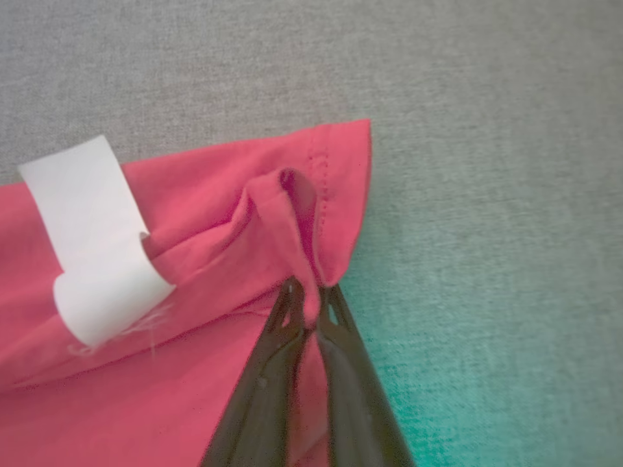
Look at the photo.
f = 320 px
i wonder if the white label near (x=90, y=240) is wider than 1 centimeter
yep

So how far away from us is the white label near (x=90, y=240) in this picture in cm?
9.1 centimeters

